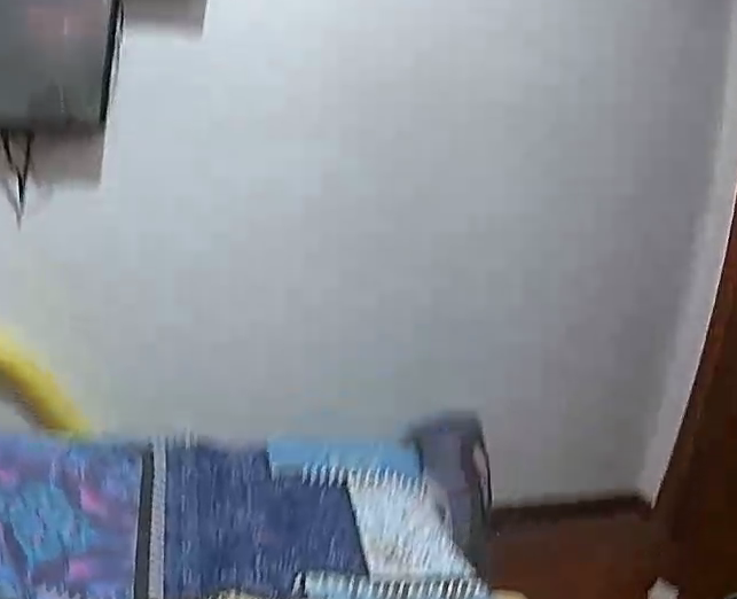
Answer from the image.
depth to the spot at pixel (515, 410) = 76 inches
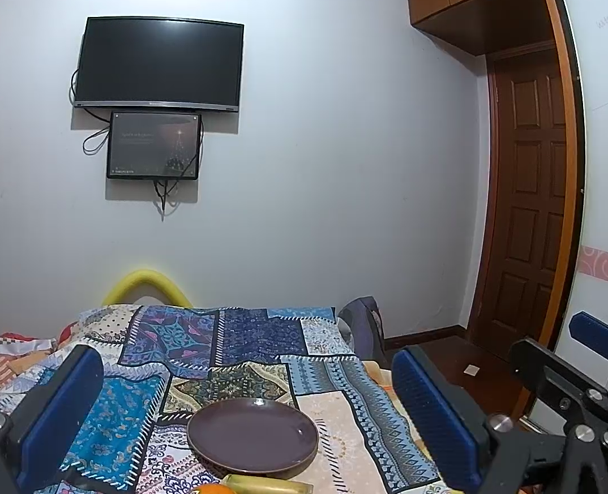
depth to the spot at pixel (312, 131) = 65 inches
